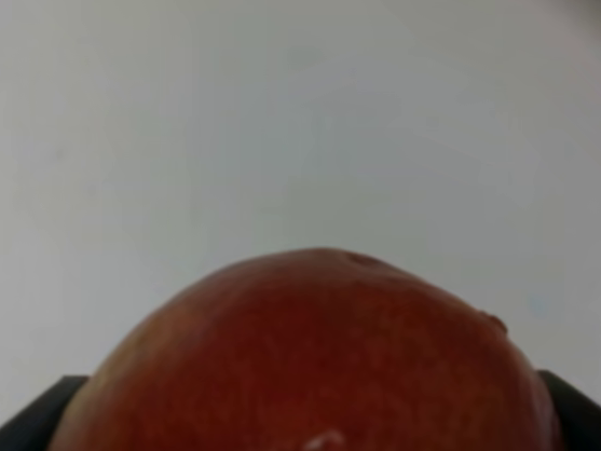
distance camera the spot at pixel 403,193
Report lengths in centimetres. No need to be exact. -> That's 29 cm.
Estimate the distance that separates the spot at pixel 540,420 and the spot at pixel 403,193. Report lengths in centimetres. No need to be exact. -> Best guess: 19 cm.
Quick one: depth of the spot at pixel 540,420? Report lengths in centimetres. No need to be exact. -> Depth: 11 cm.
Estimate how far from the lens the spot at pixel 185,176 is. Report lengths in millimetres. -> It's about 285 mm away.
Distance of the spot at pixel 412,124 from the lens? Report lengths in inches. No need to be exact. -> Looks like 11 in.
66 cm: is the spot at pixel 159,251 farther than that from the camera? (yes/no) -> No.
